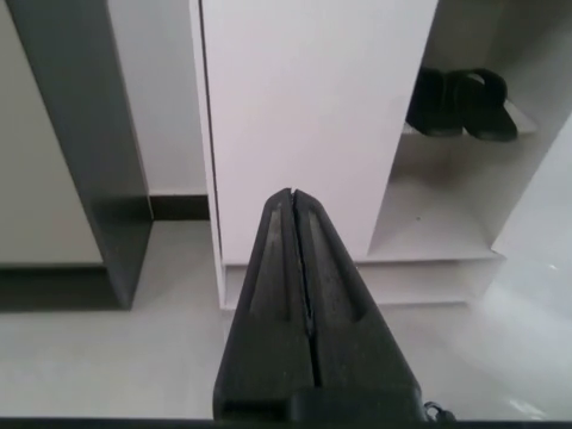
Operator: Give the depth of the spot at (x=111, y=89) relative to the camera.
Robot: Roughly 62.3 cm.
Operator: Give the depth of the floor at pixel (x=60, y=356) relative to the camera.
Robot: Roughly 65.6 cm.
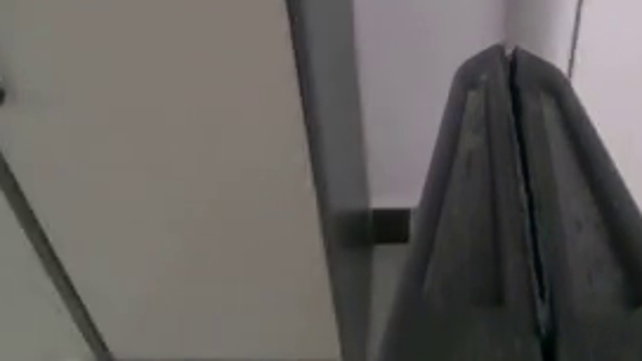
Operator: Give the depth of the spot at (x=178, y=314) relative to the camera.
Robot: Roughly 77.6 cm.
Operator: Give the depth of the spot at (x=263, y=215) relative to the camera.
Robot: Roughly 64.6 cm.
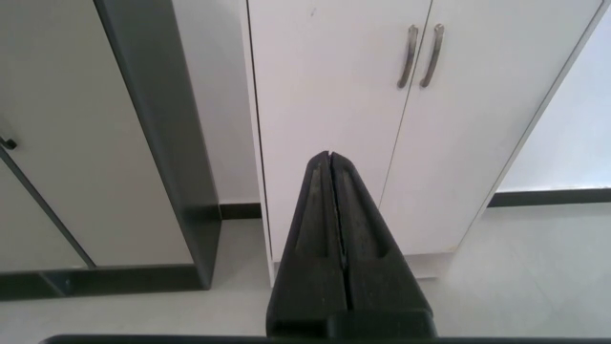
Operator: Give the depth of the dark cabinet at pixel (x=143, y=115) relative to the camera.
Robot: Roughly 49.3 cm.
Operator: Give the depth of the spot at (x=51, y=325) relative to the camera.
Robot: Roughly 82.7 cm.
